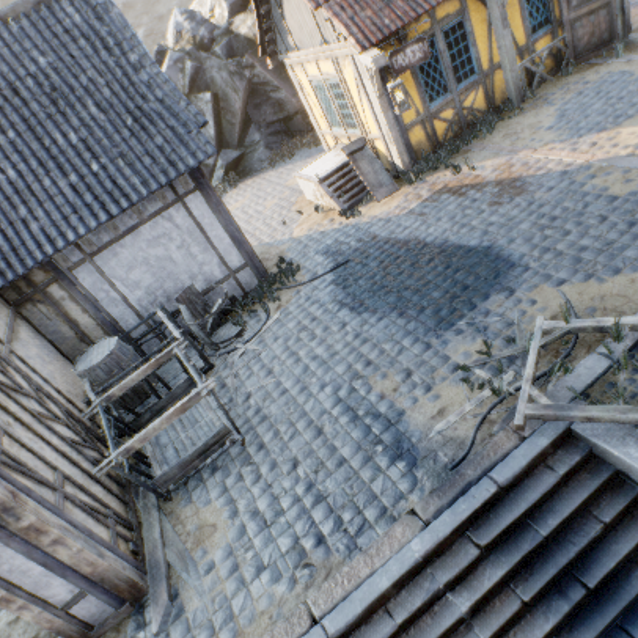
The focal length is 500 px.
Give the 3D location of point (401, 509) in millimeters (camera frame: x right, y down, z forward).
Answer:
(927, 2122, 5358)

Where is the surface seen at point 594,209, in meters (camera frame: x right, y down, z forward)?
(4.46, -1.74, 7.88)

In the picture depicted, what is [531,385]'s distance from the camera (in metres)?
5.60

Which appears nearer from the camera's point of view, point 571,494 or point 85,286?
point 571,494

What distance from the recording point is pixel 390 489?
563cm

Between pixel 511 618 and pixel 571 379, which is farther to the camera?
pixel 571 379

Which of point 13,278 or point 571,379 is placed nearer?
point 571,379

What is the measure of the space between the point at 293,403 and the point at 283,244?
19.1ft

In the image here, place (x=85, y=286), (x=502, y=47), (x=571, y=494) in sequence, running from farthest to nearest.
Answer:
(x=502, y=47), (x=85, y=286), (x=571, y=494)

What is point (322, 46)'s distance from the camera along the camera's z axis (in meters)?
11.9

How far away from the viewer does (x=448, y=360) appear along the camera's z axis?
22.3 ft

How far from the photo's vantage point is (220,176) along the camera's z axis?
18.9 m

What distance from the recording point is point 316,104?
46.2 feet

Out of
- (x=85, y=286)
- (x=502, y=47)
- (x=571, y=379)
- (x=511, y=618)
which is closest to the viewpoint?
(x=511, y=618)

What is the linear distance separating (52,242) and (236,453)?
4592 millimetres

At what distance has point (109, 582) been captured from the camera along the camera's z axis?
5.84m

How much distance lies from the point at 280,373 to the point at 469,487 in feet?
13.5

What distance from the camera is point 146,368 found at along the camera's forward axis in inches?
331

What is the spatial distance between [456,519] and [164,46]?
20.4m

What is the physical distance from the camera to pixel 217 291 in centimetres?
1088

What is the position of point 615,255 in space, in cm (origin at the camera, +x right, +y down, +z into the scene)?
(421, -89, 686)

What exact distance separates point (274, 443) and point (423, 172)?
25.4ft

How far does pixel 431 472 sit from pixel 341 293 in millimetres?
4644
